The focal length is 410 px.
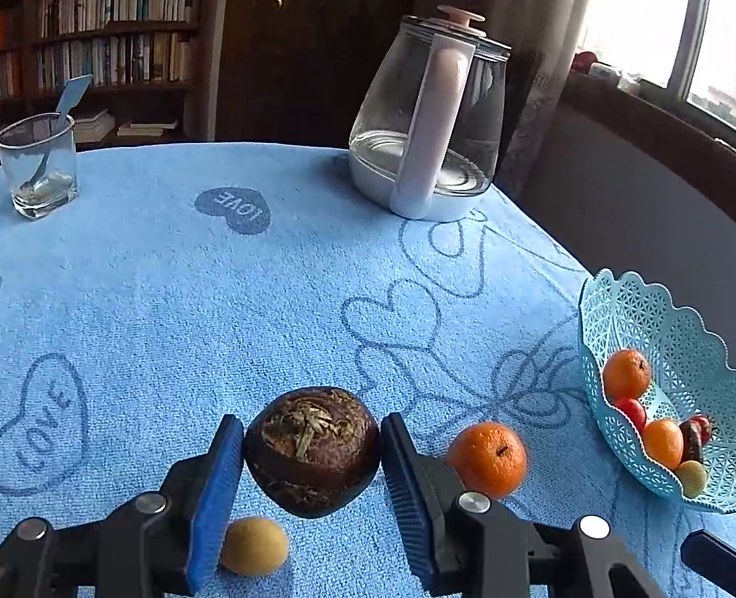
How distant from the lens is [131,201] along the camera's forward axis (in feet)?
0.994

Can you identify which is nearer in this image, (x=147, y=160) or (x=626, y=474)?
(x=626, y=474)

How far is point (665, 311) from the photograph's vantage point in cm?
30.3

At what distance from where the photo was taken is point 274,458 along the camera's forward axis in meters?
0.106

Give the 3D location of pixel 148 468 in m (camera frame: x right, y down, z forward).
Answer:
(-0.096, 0.075, 0.153)

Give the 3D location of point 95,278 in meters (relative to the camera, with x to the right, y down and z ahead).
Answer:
(-0.176, -0.016, 0.226)

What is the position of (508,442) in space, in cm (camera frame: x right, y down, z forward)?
(6.8, 6.6, 17.8)

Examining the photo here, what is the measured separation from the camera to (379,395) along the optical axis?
0.720ft

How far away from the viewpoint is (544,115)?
1009 mm

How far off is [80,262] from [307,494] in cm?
23.7

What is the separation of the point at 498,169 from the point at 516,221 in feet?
2.488

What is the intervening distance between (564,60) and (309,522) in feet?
3.966

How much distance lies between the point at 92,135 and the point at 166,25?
1.890ft

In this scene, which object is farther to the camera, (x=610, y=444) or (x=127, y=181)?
(x=127, y=181)

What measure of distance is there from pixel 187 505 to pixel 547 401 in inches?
9.33

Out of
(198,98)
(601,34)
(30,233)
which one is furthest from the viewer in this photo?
(198,98)

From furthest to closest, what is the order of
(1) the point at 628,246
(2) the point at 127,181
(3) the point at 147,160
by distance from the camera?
(1) the point at 628,246 > (3) the point at 147,160 > (2) the point at 127,181

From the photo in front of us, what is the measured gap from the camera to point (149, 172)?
34.4 cm

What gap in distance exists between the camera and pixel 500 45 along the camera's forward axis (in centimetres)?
31.8

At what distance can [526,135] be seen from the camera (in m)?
1.046

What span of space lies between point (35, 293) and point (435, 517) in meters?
0.262

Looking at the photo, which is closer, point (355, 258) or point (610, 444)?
point (610, 444)

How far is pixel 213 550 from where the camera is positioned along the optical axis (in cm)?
7.1
